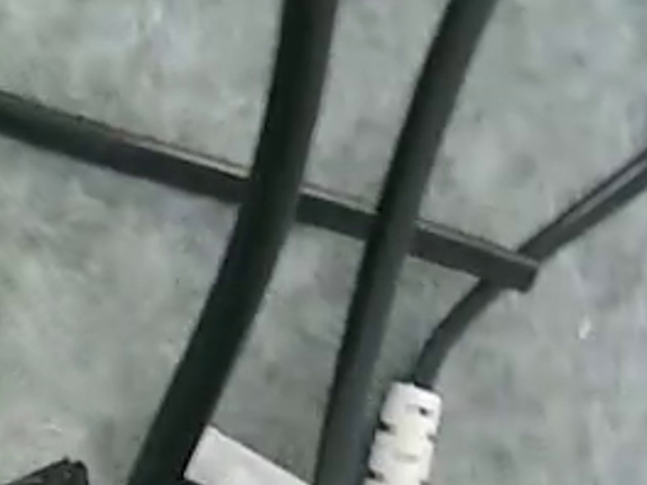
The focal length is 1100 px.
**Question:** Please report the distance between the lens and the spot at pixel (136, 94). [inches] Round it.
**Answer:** Maybe 6 in.

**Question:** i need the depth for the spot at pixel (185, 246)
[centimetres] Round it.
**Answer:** Roughly 15 cm from the viewpoint.

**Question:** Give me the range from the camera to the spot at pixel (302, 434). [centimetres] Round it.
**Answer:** I'd estimate 17 cm.

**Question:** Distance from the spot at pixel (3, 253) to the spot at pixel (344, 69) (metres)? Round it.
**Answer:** ~0.05 m

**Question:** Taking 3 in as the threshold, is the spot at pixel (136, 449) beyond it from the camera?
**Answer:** Yes.

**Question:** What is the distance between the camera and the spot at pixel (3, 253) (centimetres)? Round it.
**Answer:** Around 14 cm.

